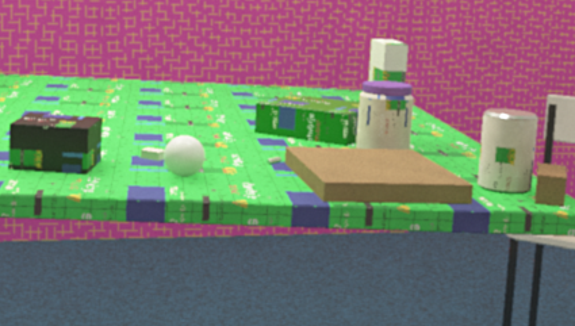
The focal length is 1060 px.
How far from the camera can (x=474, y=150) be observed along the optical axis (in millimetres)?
1821

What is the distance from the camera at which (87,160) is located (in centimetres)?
142.7

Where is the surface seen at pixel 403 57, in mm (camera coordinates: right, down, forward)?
(191, -173, 1740)

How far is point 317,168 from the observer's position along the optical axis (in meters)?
1.440

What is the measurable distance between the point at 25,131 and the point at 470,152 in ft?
2.520

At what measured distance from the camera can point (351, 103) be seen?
75.30 inches

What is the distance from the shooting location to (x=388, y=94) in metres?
1.626

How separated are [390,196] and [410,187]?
29 mm

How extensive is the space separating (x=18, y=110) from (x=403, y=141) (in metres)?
0.752

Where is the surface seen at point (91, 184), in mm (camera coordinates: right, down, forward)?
(-256, 28, 1374)

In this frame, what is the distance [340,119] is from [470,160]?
0.225 meters

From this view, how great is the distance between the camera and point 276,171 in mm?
1540

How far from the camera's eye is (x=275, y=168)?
155.9 cm

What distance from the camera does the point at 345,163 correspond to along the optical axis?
1492 millimetres

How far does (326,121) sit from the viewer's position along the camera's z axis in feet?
5.894

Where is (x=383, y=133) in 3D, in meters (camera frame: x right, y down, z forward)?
(0.148, -0.046, 1.634)

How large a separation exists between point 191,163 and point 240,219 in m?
0.140

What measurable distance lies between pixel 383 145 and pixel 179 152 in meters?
0.362
